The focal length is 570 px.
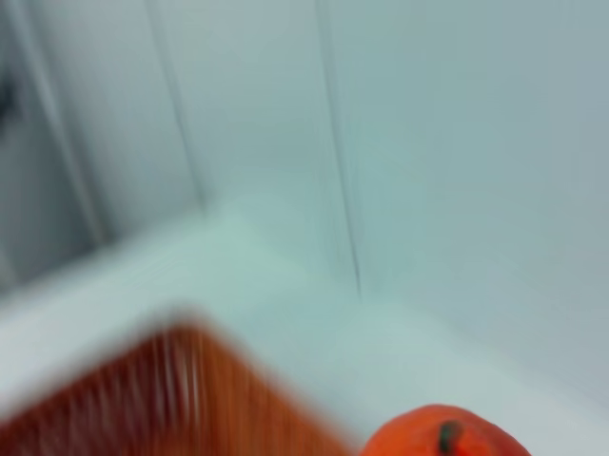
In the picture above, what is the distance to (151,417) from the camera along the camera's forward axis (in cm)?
46.9

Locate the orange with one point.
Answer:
(447, 435)

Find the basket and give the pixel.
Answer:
[153, 399]

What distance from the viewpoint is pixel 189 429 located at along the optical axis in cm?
47.8

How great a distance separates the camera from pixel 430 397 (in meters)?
0.46
